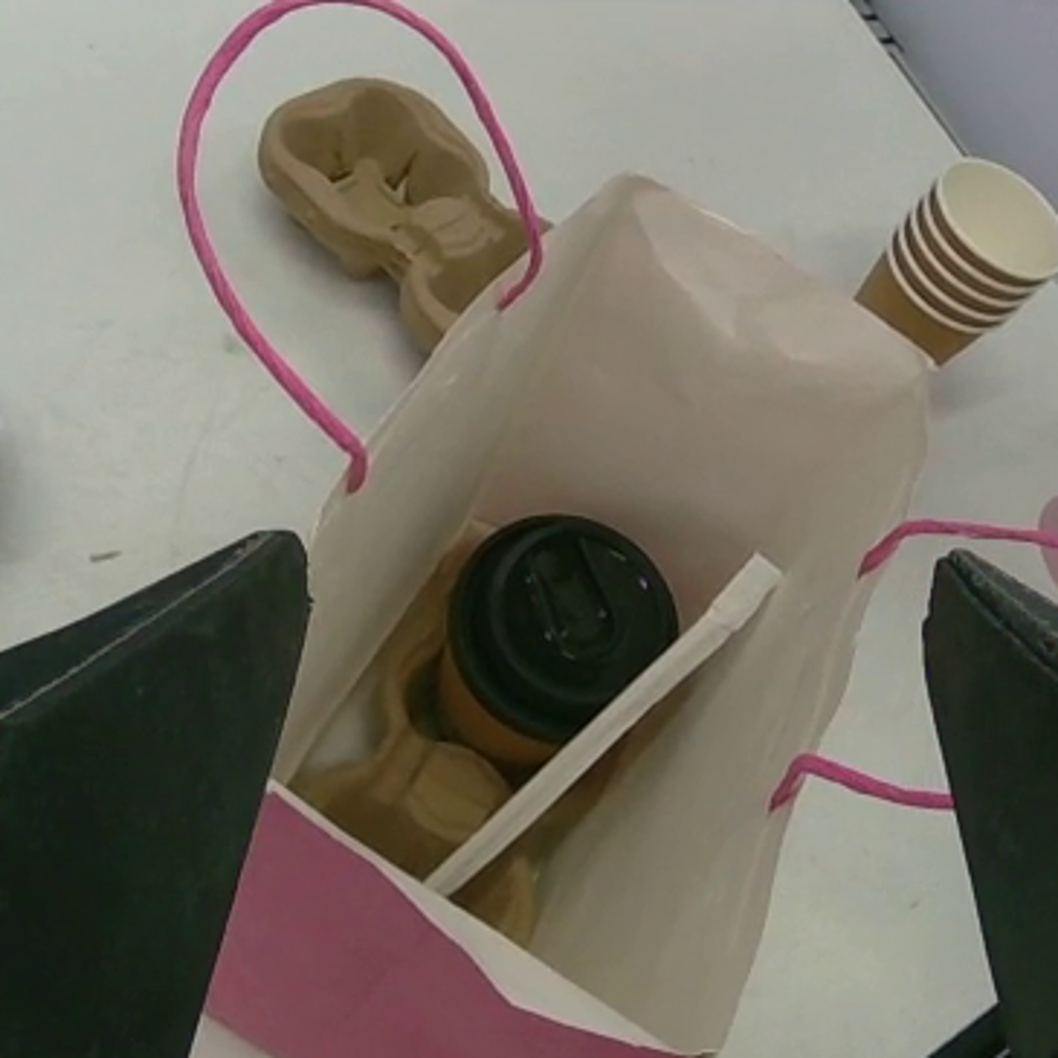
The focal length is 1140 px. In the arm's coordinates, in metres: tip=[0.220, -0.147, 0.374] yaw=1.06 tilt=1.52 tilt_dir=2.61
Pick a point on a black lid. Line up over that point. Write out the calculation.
Black lid: pixel (560, 610)
Where the gripper would land: (248, 1006)
Gap right in the image ≈ 0.070 m
Gap up in the image ≈ 0.119 m
Image right, in the arm's axes = (cos(yaw), sin(yaw)) = (cos(1.06), sin(1.06)) = (0.489, 0.872)
Image up, in the arm's axes = (-sin(yaw), cos(yaw)) = (-0.872, 0.489)
Move = gap right · image right + gap up · image up = 0.070 · (0.489, 0.872) + 0.119 · (-0.872, 0.489) = (-0.070, 0.119) m
New position = tip + move = (0.220, -0.147) + (-0.070, 0.119) = (0.150, -0.028) m
Length of the move = √((-0.070)² + 0.119²) = 0.138 m
Lined up to begin with (within 0.02 m)? 0.138 ≥ 0.02, so no
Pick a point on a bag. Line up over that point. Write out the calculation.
Bag: pixel (685, 392)
Where the gripper would land: (248, 1006)
Gap right in the image ≈ 0.082 m
Gap up in the image ≈ 0.166 m
Image right, in the arm's axes = (cos(yaw), sin(yaw)) = (cos(1.06), sin(1.06)) = (0.489, 0.872)
Image up, in the arm's axes = (-sin(yaw), cos(yaw)) = (-0.872, 0.489)
Move = gap right · image right + gap up · image up = 0.082 · (0.489, 0.872) + 0.166 · (-0.872, 0.489) = (-0.105, 0.153) m
New position = tip + move = (0.220, -0.147) + (-0.105, 0.153) = (0.115, 0.006) m
Length of the move = √((-0.105)² + 0.153²) = 0.186 m
Lined up to begin with (within 0.02 m)? 0.186 ≥ 0.02, so no
